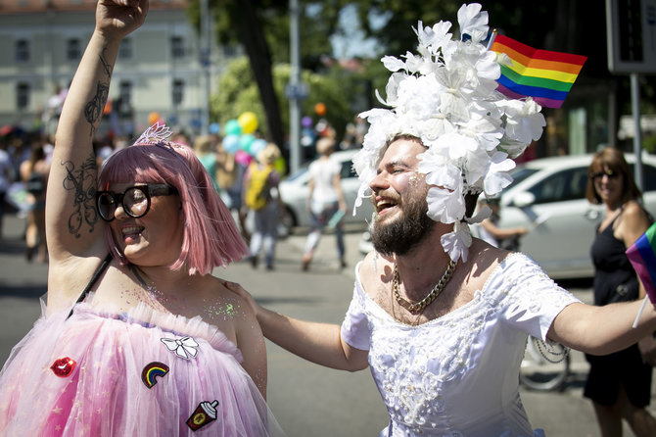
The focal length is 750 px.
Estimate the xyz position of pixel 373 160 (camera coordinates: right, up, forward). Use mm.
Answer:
(167, 214, 2752)

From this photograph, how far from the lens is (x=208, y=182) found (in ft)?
8.25

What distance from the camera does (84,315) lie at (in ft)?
7.38

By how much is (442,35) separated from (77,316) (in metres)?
1.50

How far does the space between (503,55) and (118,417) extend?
1685 mm

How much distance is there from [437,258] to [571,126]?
1353 centimetres

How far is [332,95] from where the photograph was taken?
47.6m

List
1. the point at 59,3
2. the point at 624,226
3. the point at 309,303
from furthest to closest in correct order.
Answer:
the point at 59,3, the point at 309,303, the point at 624,226

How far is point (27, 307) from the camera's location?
8766mm

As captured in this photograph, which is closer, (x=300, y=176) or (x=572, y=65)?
(x=572, y=65)

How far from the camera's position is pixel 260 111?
47312 millimetres

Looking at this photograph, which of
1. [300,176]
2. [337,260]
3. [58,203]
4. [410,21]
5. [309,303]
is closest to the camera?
[58,203]

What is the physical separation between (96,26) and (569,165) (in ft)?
27.3

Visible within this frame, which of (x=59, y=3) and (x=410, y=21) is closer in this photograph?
(x=410, y=21)

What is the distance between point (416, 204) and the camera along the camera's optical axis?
2520mm

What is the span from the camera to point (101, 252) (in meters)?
2.40

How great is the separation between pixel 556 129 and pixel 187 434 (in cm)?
1456

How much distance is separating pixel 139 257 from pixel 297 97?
1488cm

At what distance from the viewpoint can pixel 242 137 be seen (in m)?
17.9

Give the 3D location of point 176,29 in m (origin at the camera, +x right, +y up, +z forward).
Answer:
(-13.23, 16.48, 65.56)

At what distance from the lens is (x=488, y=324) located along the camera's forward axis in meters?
2.37

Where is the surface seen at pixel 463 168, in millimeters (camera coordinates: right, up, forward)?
(446, 166, 2469)

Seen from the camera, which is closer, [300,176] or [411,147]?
[411,147]
